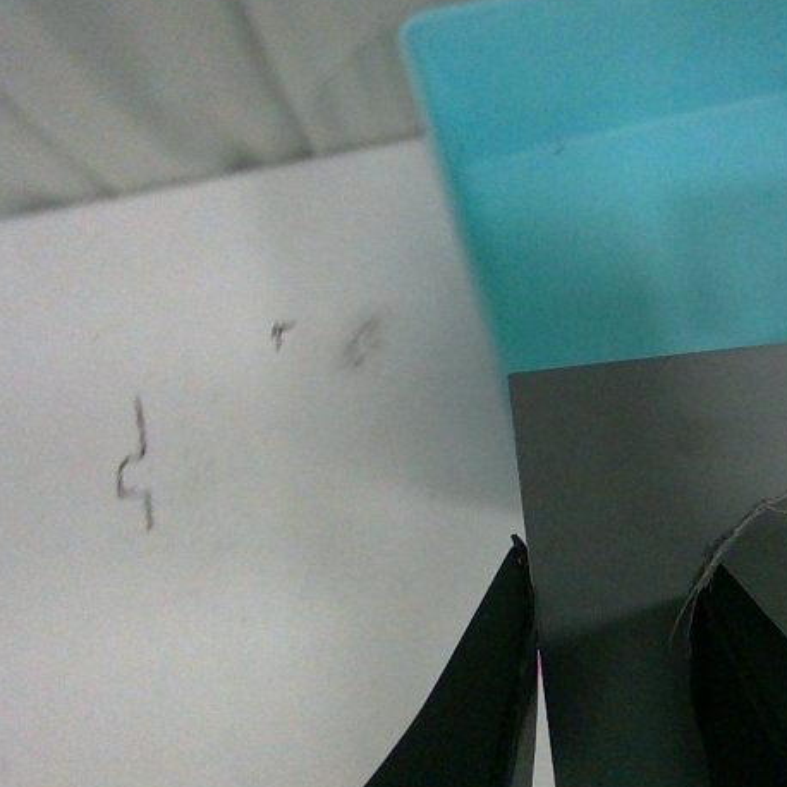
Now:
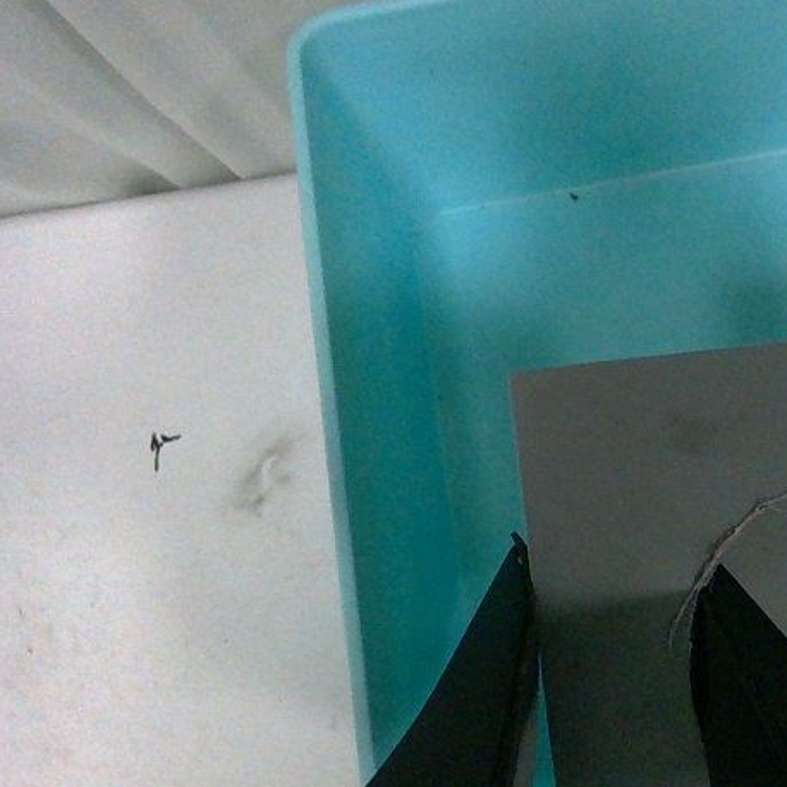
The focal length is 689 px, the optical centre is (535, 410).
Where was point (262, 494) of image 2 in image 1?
[360, 356]
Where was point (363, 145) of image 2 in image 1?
[435, 98]
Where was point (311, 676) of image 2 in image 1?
[411, 470]
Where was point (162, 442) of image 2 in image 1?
[280, 332]
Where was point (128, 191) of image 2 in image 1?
[232, 165]
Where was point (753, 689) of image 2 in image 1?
on the gripper
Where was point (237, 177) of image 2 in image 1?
[319, 151]
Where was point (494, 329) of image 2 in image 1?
[514, 233]
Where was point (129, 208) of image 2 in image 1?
[235, 177]
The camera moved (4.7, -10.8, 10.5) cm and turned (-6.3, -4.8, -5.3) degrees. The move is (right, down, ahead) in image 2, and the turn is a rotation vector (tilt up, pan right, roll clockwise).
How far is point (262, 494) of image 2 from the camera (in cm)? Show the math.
Same point in image 1: (360, 356)
Lens distortion: small
Corrected for the turn = (360, 356) rotated by (6.3, 4.8, 5.3) degrees = (427, 267)
Parallax in y = 267 − 494 = -227 px
Pixels from centre = 267 − 410 = -143 px
Depth = (focal length × move down − pixels from centre × move ahead) / parallax = (689 × (-10.8) − (-143) × 10.5) / (-227) = (-7441.2 − (-1501.5)) / (-227) = -5939.7 / (-227) = 26.2 cm
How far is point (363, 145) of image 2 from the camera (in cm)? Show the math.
Same point in image 1: (435, 98)
Lens distortion: small
Corrected for the turn = (435, 98) rotated by (6.3, 4.8, 5.3) degrees = (523, -2)
Parallax in x = 523 − 363 = 160 px
Pixels from centre = 523 − 535 = -12 px
Depth = (focal length × move right − pixels from centre × move ahead) / parallax = (689 × 4.7 − (-12) × 10.5) / 160 = (3238.3 − (-126)) / 160 = 3364.3 / 160 = 21.0 cm
